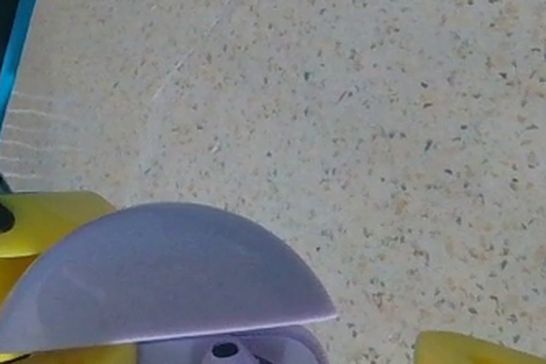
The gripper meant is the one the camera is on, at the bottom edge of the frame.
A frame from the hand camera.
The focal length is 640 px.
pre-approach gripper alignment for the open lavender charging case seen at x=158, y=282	Left 1.5 centimeters, up 1.9 centimeters
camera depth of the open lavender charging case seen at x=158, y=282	7.9 centimeters
